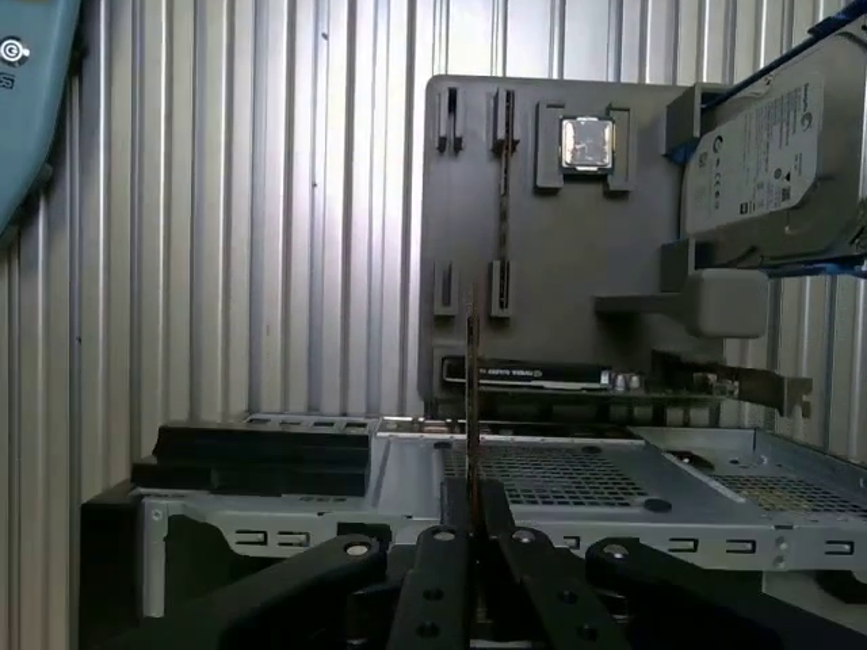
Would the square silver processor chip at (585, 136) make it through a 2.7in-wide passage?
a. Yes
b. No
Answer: a.
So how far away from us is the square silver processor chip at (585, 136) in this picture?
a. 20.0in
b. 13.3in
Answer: b.
